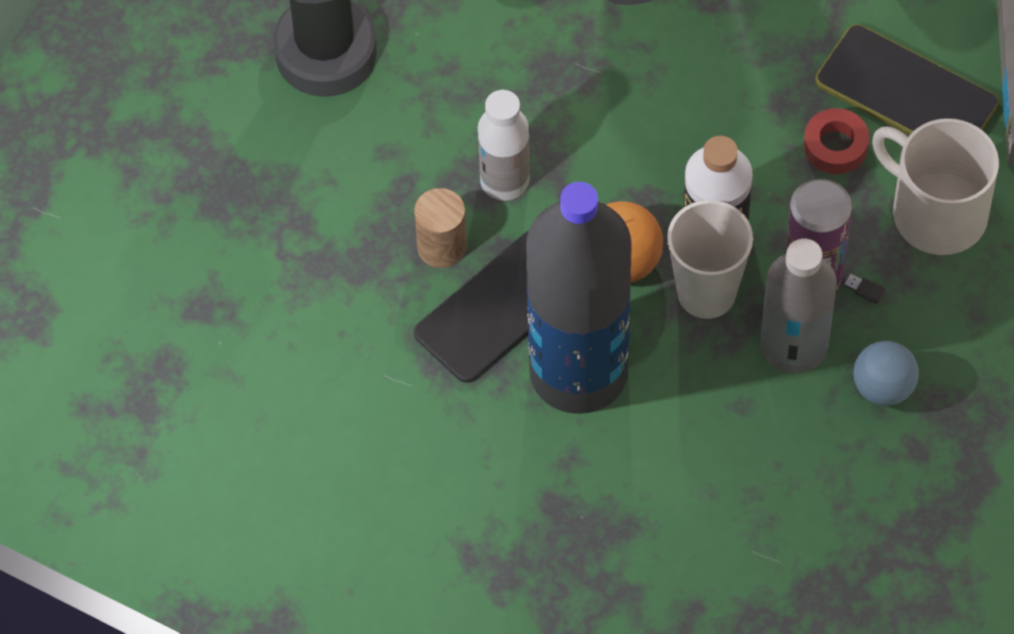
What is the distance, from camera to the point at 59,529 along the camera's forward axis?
3377 mm

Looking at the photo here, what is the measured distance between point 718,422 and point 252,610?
44.2 centimetres

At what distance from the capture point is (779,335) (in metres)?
3.384

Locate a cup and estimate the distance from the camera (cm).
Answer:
(709, 256), 346.7 cm

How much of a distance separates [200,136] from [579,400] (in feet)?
1.473

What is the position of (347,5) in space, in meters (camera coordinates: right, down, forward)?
(-0.144, -0.282, 3.500)

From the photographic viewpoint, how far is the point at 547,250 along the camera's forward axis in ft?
10.523

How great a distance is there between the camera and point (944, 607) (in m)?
3.331

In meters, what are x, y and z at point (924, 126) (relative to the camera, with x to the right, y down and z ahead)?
(0.370, -0.169, 3.441)

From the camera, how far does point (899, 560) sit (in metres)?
3.352

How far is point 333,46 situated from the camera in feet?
11.595

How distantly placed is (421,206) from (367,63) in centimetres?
18.5

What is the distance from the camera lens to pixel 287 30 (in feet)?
11.707

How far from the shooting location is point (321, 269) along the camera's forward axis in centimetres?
349.2

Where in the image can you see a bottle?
(504, 147)

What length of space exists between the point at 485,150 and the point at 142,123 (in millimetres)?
336
